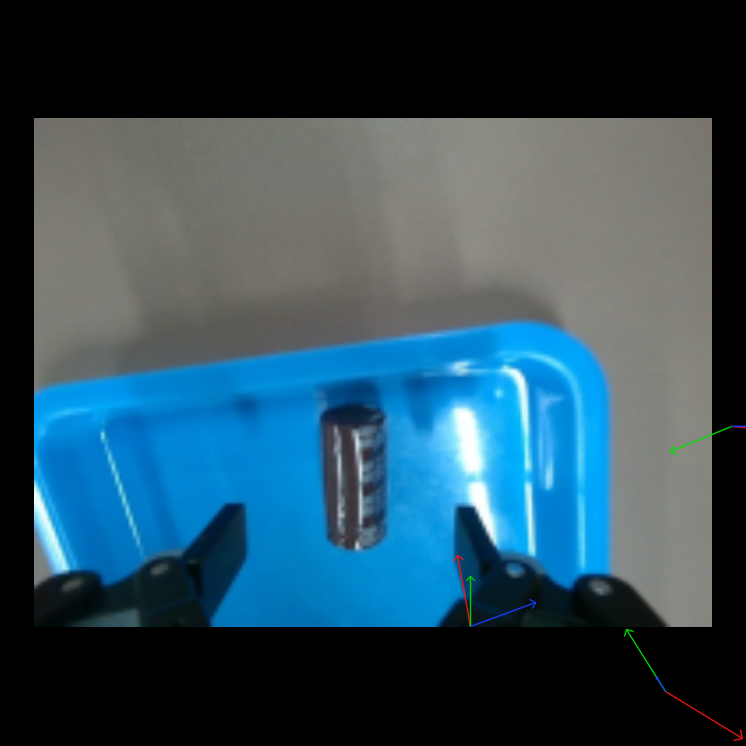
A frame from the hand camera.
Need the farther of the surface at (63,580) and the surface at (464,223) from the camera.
surface at (464,223)
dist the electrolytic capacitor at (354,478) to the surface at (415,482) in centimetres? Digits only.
4.3
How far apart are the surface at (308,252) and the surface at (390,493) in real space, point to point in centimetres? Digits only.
12.4
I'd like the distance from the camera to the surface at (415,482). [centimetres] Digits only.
20.7
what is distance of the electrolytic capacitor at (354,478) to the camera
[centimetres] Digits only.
17.6
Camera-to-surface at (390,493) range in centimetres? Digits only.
21.0
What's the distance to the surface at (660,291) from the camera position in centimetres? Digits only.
17.9
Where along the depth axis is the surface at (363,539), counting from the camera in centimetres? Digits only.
18.5
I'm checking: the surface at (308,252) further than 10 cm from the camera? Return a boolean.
true
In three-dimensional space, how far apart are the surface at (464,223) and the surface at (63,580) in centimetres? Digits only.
18.0
